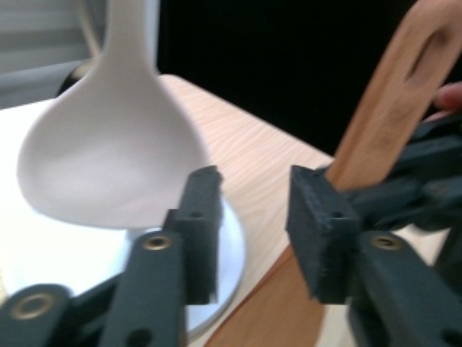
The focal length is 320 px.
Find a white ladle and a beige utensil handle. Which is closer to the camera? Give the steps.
White ladle: pixel (114, 147), depth: about 16.3 cm
Beige utensil handle: pixel (378, 143), depth: about 9.5 cm
Compare the depths: 9.5 < 16.3
Answer: beige utensil handle
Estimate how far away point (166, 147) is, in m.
0.165
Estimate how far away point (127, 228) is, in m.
0.145
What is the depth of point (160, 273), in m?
0.062
